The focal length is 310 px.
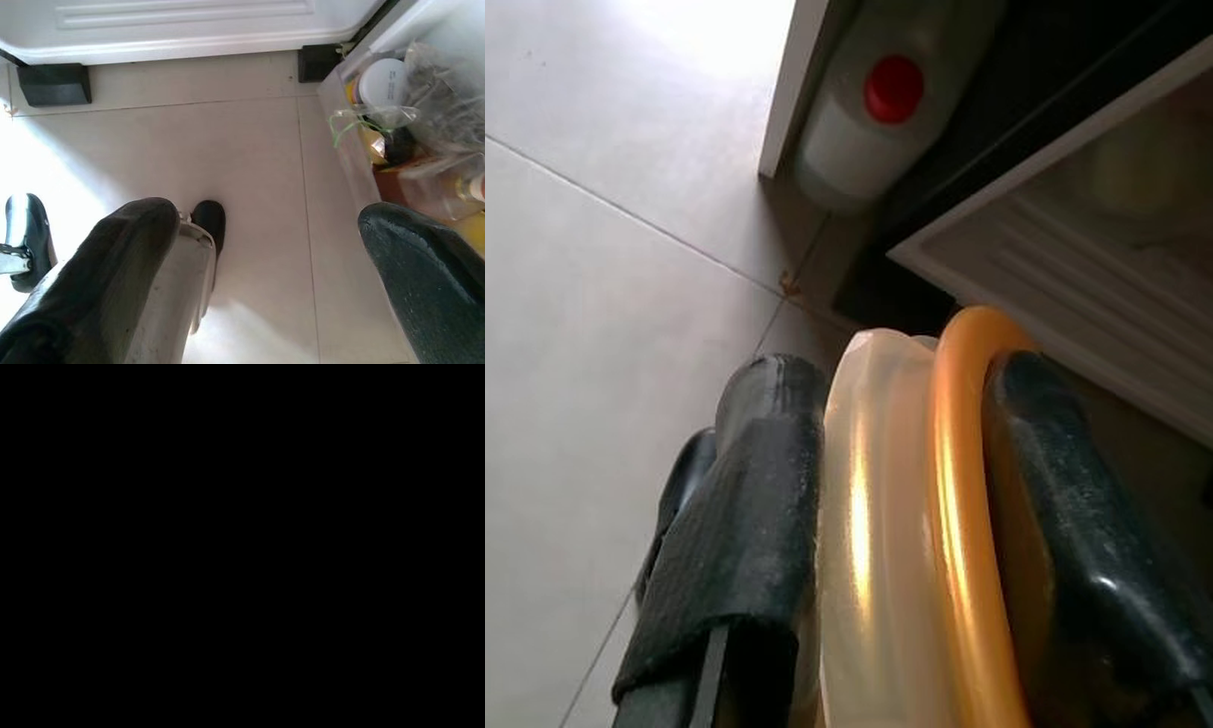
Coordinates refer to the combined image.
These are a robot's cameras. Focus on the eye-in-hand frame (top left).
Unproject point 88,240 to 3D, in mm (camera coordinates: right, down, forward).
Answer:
(-35, 14, 68)

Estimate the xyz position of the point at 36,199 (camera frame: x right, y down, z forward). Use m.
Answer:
(-0.406, 0.045, 0.585)

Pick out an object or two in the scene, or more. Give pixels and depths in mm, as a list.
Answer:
- floor tiles (250, 159): 608 mm

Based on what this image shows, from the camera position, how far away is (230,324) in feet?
1.99

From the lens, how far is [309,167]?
611 mm

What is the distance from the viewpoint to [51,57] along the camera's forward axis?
523mm

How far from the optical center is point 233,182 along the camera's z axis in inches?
23.96

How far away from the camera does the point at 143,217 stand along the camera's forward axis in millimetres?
79

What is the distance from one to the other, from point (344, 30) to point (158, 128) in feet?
1.26

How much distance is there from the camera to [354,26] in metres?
0.51

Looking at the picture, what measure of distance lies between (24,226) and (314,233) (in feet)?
1.80

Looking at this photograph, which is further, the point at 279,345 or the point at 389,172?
the point at 279,345

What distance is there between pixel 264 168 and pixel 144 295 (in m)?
0.54

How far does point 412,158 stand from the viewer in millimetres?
394

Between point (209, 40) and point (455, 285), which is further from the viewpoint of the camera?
point (209, 40)

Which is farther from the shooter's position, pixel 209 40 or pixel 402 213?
pixel 209 40

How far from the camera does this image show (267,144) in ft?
2.00

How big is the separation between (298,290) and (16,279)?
0.53 metres
